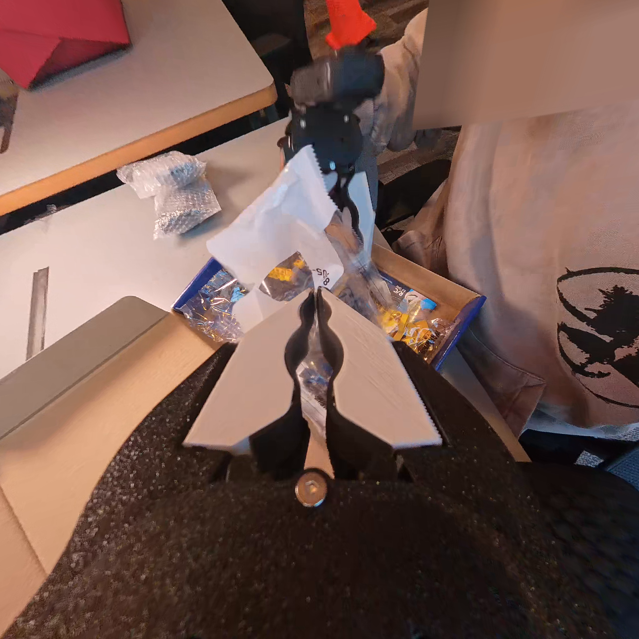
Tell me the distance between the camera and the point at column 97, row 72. 670 millimetres
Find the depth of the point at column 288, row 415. 71 millimetres
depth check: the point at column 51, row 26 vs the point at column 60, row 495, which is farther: the point at column 51, row 26
